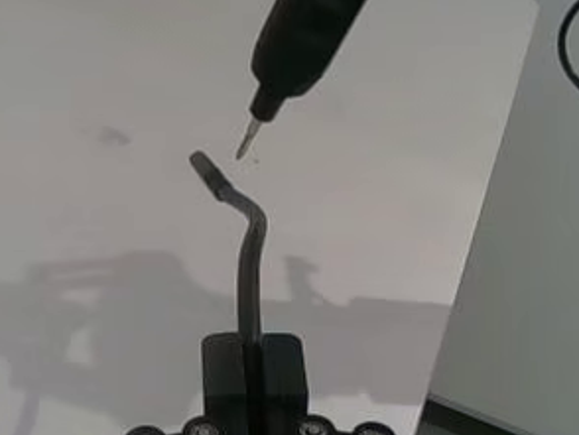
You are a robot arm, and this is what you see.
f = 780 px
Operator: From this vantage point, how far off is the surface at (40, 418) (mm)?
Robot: Maybe 287 mm.
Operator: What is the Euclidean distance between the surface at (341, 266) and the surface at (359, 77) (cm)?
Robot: 21 cm
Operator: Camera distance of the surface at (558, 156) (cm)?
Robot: 89 cm from the camera.
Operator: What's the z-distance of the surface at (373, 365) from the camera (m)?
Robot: I'd say 0.35 m.
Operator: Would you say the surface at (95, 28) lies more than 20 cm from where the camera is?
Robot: yes
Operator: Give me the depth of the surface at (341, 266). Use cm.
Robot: 40 cm from the camera.
